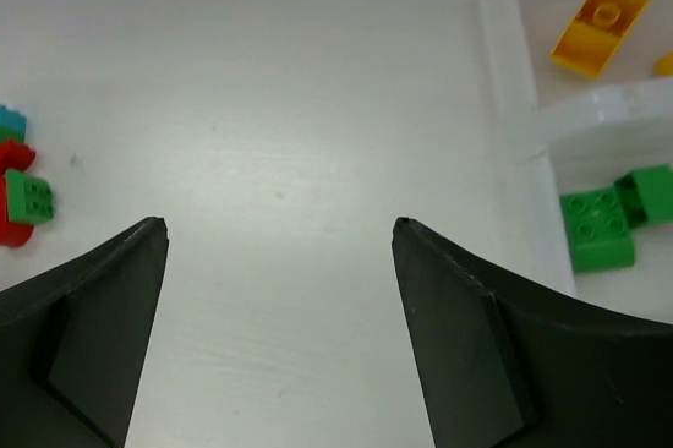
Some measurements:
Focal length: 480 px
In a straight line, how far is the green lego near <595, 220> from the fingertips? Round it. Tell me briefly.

0.23 m from the fingertips.

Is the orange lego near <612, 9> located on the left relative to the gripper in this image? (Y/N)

N

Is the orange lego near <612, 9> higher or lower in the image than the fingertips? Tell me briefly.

The orange lego near <612, 9> is higher in the image.

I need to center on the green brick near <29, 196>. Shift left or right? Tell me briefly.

Easy: left.

